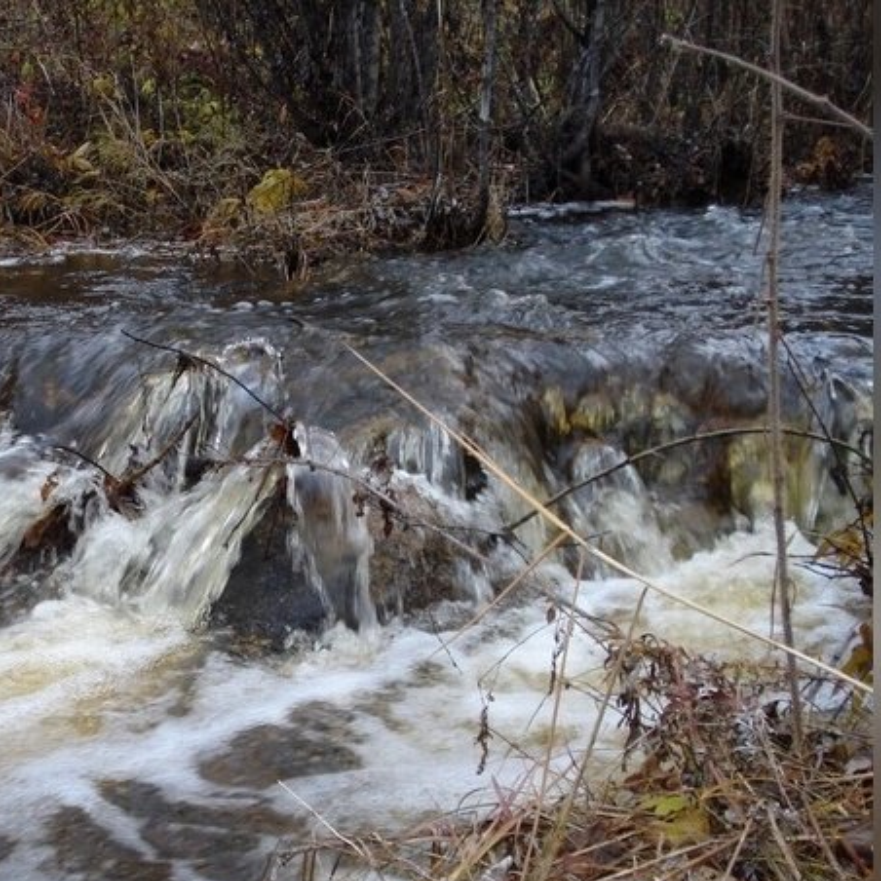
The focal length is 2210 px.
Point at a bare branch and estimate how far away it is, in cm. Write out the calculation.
Position in the image: (772, 80)
Opposite edges: (663, 34), (870, 127)
Size in pixels = sqrt((870 - 663)^2 + (127 - 34)^2) = 227 px
Real size: about 26.3 cm
Depth = focal length * real size / size in pixels = 2210 * 26.3 / 227 = 256.0 cm
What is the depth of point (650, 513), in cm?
329.2
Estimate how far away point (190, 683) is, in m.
3.090
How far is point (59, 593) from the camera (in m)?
3.323
